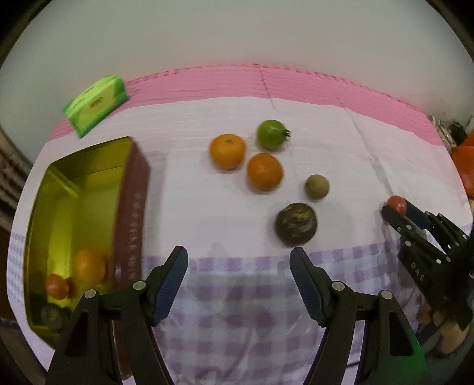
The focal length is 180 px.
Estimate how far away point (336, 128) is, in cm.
23.9
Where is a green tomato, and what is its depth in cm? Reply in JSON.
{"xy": [272, 134], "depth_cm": 19.0}
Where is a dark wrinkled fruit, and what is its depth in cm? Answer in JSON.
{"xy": [295, 224], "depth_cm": 14.9}
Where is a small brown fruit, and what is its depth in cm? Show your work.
Pixel: (317, 187)
Edge pixels: (317, 174), (317, 200)
Size in pixels = 200 - 174 = 26 px
Real size ≈ 2.6 cm
Depth = focal length * real size / size in pixels = 180 * 2.6 / 26 = 18.0 cm
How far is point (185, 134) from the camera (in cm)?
22.7
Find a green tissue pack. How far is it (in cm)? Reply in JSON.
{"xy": [96, 104], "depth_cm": 23.1}
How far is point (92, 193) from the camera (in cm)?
18.5
